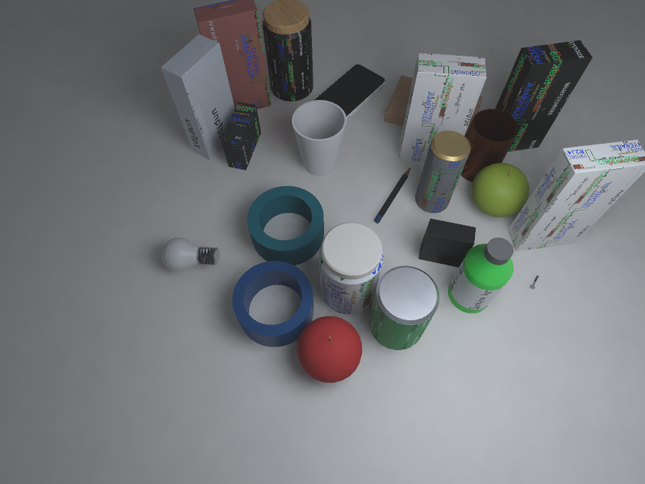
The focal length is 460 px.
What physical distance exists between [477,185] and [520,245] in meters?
0.107

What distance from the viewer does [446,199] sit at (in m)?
0.685

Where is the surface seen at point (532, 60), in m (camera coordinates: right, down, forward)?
(0.281, -0.243, 0.617)

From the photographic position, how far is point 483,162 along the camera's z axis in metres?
0.701

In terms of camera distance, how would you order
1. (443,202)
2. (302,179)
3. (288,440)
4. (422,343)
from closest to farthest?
(288,440) < (422,343) < (443,202) < (302,179)

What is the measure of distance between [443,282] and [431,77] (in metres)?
0.283

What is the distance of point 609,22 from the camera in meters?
0.936

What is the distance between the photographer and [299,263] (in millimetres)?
674

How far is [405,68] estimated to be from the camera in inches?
34.45

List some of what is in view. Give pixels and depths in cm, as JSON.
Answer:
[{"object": "phone", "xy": [353, 89], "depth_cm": 83.9}, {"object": "box", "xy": [541, 88], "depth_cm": 65.4}]

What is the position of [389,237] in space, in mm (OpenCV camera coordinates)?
(101, -7, 697)

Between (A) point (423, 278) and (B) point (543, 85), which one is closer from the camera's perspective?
(A) point (423, 278)

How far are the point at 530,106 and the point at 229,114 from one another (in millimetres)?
467

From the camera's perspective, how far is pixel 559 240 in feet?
2.203

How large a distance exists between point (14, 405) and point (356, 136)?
63.0cm

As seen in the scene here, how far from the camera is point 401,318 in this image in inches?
20.45

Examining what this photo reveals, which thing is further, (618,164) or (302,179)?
(302,179)

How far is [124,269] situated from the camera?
0.674 meters
